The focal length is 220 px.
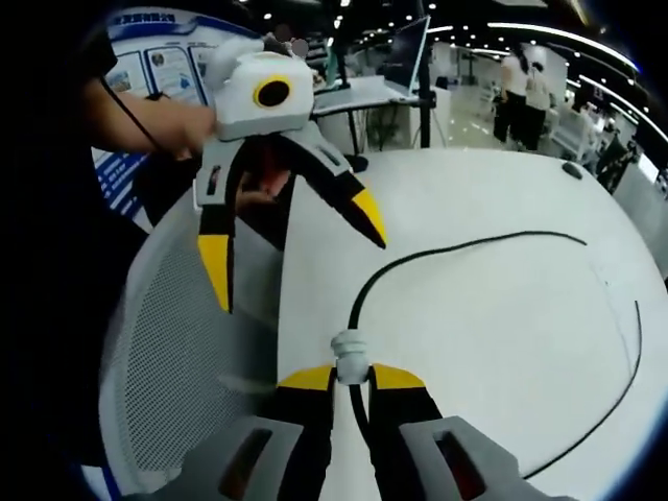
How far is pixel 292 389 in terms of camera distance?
0.242ft

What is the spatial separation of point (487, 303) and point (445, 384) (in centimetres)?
12.0

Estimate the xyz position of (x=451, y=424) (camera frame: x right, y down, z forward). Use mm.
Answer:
(33, 50, 47)

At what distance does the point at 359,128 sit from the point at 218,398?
196.9 centimetres

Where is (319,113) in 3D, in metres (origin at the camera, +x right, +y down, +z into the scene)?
(-0.057, -0.352, 0.446)

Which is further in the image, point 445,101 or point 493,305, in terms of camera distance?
point 445,101

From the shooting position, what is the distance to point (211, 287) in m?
0.246

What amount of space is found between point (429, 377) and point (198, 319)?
0.271 meters

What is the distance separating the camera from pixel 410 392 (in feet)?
0.244

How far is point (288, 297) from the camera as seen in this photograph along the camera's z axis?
28.9 cm

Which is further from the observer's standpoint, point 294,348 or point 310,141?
point 294,348

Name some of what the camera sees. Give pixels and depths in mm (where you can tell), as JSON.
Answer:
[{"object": "gland", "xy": [352, 352], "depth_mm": 118}, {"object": "cable", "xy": [420, 255]}]

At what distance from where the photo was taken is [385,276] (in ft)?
0.955

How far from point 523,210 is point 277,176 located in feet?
1.498

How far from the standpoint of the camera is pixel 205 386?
0.609ft

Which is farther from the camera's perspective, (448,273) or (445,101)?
(445,101)

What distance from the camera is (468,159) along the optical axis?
1.559 ft

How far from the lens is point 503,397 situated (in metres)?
0.162
